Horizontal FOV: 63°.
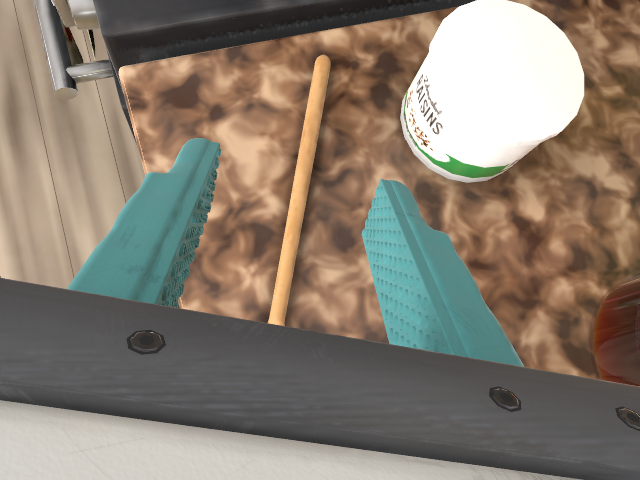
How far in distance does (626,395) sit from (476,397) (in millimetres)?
29

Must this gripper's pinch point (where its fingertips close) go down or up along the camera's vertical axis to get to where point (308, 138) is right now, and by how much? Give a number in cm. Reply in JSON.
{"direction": "up", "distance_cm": 5.8}

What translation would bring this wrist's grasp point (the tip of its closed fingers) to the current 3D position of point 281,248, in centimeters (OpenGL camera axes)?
(-1.9, -2.3, -18.6)

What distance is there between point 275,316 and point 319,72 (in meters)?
0.19

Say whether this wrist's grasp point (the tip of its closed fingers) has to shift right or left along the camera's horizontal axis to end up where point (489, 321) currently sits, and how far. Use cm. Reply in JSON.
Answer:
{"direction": "right", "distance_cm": 4.6}

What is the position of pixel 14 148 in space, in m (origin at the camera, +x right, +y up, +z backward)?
(-0.738, 0.221, -1.256)

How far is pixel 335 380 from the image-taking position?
2.73 inches

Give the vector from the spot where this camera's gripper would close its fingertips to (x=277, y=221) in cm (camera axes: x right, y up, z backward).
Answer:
(-2.2, -0.4, -19.1)

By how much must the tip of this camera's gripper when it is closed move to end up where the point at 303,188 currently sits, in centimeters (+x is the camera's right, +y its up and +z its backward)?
(-0.3, 2.0, -18.8)

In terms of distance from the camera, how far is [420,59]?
1.423 ft

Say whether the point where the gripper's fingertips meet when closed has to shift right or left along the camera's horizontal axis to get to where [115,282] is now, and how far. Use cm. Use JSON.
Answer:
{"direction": "left", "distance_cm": 2.8}

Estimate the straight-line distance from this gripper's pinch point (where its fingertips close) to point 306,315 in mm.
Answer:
188

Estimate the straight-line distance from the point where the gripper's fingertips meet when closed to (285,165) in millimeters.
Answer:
208

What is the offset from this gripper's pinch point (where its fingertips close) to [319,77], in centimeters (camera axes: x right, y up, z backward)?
(0.9, 10.8, -21.6)

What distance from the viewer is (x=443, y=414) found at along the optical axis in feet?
0.23

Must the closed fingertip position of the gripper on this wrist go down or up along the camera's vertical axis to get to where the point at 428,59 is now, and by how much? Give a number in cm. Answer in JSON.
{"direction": "up", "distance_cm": 10.4}

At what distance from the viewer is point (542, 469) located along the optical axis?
66mm

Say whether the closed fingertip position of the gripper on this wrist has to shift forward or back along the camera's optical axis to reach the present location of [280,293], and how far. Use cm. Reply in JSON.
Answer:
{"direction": "forward", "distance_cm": 16.4}

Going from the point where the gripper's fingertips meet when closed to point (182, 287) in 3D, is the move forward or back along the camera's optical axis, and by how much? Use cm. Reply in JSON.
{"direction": "back", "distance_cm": 5.4}
